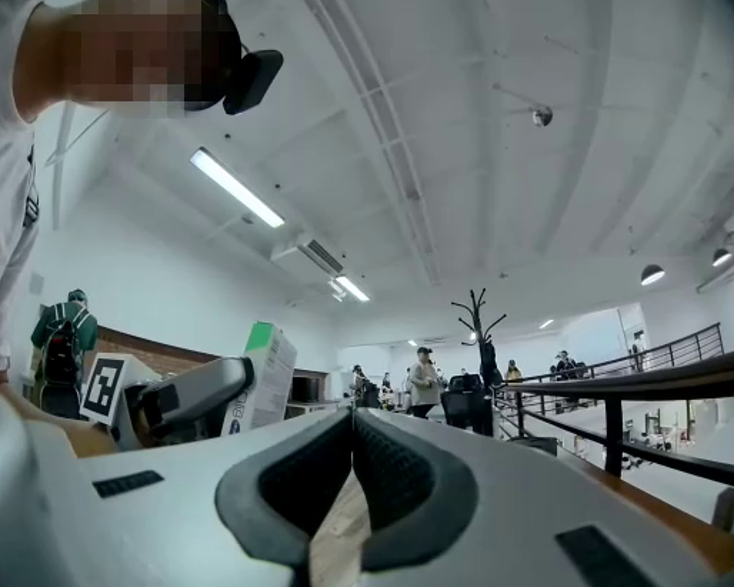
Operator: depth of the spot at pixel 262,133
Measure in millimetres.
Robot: 1461 mm
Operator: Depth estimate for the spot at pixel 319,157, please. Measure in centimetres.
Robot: 175 cm
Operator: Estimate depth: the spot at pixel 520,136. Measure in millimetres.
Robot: 1422 mm
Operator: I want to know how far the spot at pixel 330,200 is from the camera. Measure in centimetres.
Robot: 223 cm
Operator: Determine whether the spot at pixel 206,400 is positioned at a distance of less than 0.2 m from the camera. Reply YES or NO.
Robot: YES
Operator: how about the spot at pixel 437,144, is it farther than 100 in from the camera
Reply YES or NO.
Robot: NO
